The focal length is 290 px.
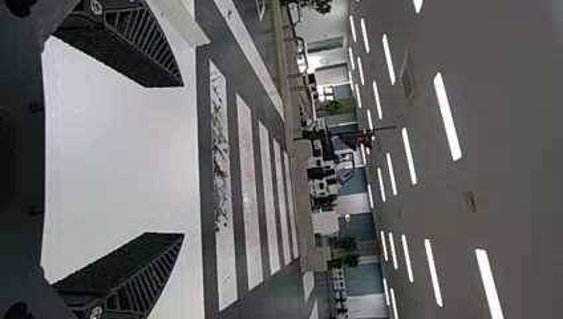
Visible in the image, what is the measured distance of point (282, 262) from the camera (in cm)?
461.1

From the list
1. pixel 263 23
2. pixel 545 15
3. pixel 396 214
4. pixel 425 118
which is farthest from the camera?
pixel 396 214

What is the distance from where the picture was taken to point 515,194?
272.5cm

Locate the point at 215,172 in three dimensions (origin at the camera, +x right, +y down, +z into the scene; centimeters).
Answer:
(-62.8, 12.4, 257.9)

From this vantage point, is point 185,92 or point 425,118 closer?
point 185,92

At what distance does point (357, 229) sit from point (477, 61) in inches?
426.99

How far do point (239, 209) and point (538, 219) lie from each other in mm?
2724

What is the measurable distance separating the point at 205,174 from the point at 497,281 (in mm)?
3474

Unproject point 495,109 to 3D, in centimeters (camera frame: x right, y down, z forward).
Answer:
(210.9, -48.9, 287.3)

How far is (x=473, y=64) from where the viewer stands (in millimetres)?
3180

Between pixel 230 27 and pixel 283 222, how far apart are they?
10.624 feet

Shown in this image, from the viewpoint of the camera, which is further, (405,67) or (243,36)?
(405,67)

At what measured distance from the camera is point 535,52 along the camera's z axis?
7.383 feet

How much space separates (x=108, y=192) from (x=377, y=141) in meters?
10.215

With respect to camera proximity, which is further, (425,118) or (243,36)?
(425,118)

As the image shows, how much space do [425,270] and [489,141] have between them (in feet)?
13.918

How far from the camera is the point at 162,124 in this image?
0.539 metres

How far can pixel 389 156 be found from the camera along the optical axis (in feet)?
27.500

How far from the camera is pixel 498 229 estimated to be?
10.179ft

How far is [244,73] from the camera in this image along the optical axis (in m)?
3.987

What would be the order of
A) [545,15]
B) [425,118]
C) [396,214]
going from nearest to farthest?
[545,15], [425,118], [396,214]

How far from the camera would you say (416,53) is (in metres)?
5.024

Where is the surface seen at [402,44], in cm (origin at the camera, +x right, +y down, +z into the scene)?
(232.5, -226.3, 570.6)
